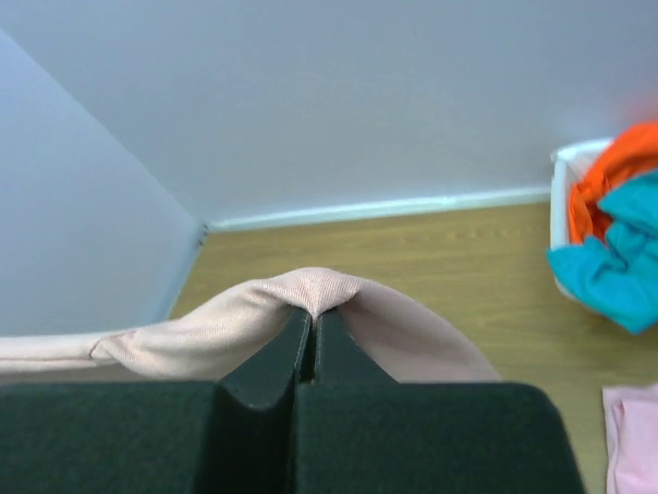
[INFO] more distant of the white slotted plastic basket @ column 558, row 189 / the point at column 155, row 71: point at column 155, row 71
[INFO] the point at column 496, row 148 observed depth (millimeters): 699
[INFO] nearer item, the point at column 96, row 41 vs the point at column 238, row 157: point at column 96, row 41
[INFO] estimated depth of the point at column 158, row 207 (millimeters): 1001
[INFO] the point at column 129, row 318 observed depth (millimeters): 907
